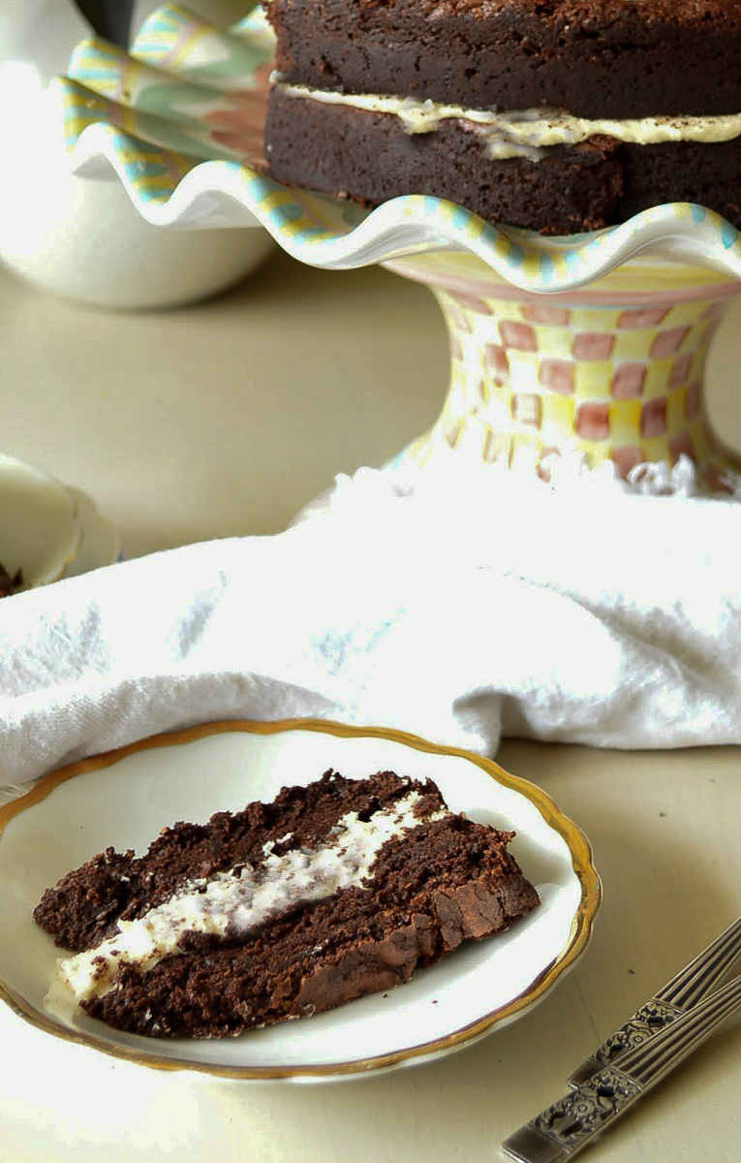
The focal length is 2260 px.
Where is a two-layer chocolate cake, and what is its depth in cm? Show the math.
Pixel: (278, 907)
Edge pixels: (58, 963), (508, 855)
Size in pixels = sqrt((508 - 58)^2 + (963 - 855)^2) = 463 px
Actual size: about 11.5 cm
Depth = focal length * actual size / size in pixels = 2260 * 11.5 / 463 = 56.1 cm
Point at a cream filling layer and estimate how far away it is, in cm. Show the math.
Pixel: (232, 902)
Edge pixels: (45, 1000), (445, 812)
Size in pixels = sqrt((445 - 45)^2 + (1000 - 812)^2) = 442 px
Actual size: about 11.0 cm
Depth = focal length * actual size / size in pixels = 2260 * 11.0 / 442 = 56.2 cm
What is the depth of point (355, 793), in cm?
60.3
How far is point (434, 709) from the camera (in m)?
0.646
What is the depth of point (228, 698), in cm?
64.5
